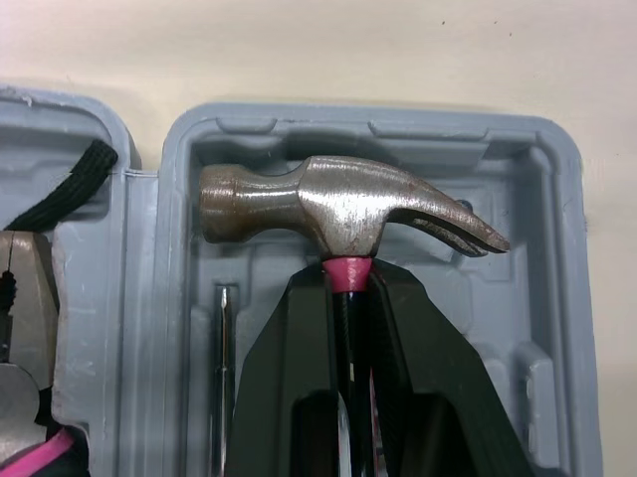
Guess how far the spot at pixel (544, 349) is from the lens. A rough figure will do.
113 mm
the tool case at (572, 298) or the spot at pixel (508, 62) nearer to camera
the tool case at (572, 298)
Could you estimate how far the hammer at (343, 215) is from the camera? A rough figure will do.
93 mm
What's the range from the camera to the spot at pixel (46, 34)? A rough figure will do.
127 mm
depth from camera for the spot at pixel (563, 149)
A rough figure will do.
112 mm
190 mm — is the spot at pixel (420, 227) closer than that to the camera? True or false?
true
